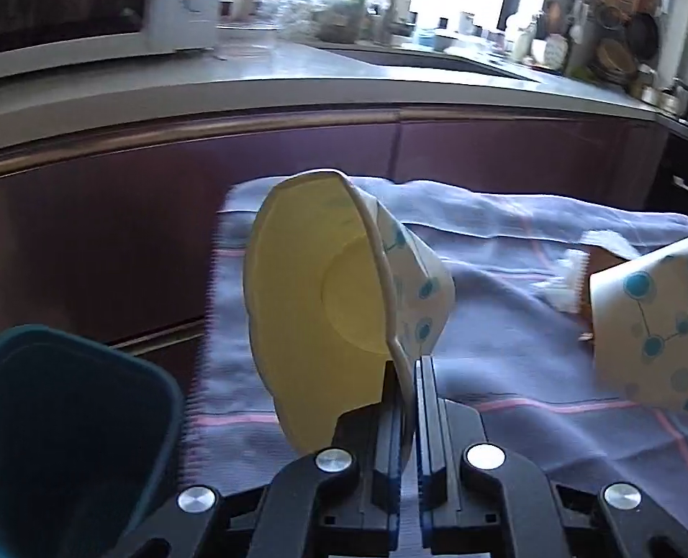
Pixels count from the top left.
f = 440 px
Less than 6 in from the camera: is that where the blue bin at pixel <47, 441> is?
No

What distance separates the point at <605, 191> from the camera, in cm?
142.4

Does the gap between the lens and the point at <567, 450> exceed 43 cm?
No

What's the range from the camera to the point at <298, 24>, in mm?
1006

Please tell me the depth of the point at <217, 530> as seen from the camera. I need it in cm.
6.5

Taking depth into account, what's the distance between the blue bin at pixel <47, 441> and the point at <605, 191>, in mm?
1736

